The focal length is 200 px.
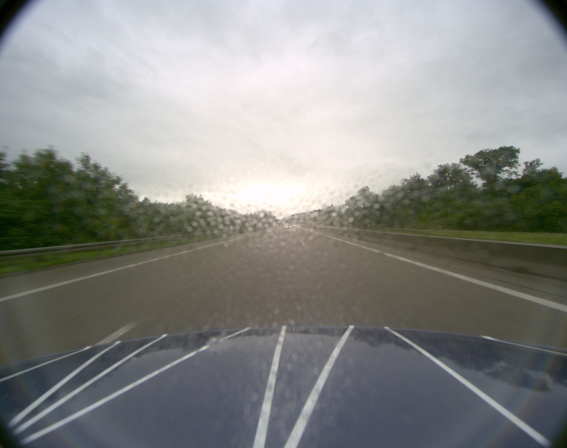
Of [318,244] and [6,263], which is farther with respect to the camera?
[318,244]

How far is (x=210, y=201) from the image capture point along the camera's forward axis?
132 feet

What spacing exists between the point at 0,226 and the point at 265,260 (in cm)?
1430

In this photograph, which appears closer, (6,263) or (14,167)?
(6,263)

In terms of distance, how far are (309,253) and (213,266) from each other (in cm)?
526

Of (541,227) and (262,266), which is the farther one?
(541,227)

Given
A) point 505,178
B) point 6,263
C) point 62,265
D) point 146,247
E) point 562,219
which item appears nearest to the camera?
point 6,263

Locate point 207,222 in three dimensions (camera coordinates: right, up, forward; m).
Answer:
(-12.71, 0.67, 32.83)

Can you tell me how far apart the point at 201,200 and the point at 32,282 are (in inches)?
1132

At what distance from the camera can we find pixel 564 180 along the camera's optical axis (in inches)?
2463

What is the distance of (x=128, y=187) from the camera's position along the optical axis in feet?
74.0

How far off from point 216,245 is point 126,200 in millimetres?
14113

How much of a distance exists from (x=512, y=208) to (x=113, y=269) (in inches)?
3398

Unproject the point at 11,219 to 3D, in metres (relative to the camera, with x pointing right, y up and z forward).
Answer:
(-14.81, 0.35, 10.79)

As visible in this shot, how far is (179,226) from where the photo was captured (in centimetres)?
2604

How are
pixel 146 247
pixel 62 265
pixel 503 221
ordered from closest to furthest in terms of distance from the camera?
1. pixel 62 265
2. pixel 146 247
3. pixel 503 221

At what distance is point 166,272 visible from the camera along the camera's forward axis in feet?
24.5

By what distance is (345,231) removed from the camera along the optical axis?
82.4ft

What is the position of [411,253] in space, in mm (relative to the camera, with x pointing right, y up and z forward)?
(6600, -1406, 10331)

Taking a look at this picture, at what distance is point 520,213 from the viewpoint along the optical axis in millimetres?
52202

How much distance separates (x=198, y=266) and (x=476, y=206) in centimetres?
8019

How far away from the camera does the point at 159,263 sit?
30.1ft

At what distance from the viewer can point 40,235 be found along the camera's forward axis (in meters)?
11.9
